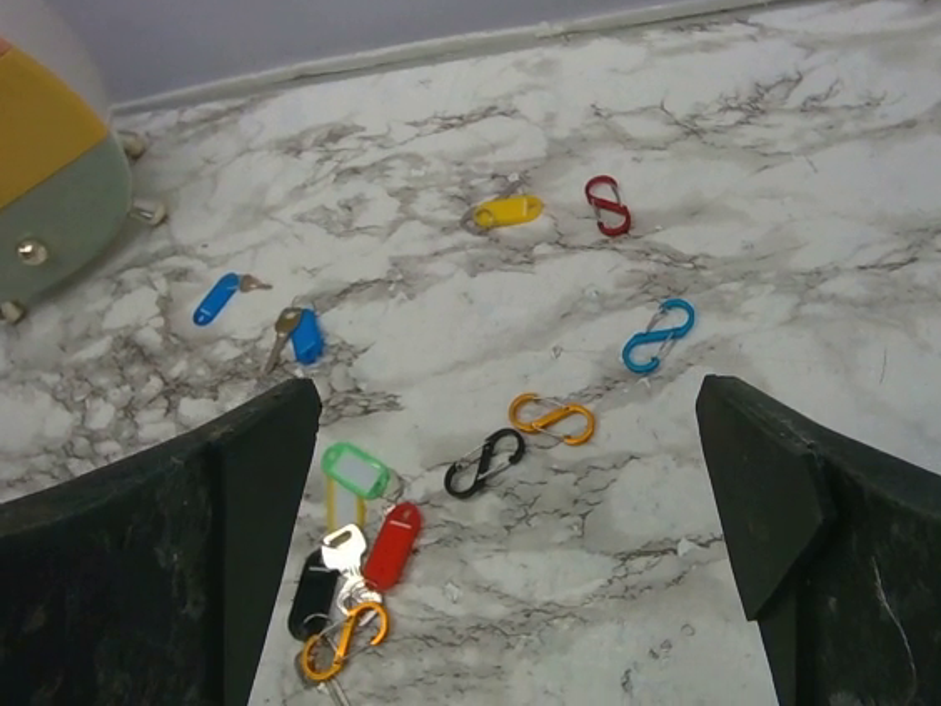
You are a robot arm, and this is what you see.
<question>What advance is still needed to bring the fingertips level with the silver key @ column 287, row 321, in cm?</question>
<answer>21.9 cm</answer>
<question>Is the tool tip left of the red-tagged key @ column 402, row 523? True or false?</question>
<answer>false</answer>
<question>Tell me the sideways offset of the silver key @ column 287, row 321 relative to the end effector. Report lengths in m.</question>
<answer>left 0.171 m</answer>
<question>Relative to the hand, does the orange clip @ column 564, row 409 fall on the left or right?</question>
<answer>right</answer>
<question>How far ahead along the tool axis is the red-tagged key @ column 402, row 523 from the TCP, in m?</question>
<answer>0.061 m</answer>
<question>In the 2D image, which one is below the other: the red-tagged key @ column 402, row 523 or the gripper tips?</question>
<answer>the red-tagged key @ column 402, row 523</answer>
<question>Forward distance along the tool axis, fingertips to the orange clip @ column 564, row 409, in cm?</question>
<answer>11.2 cm</answer>
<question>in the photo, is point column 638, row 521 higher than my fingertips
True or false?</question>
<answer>false</answer>
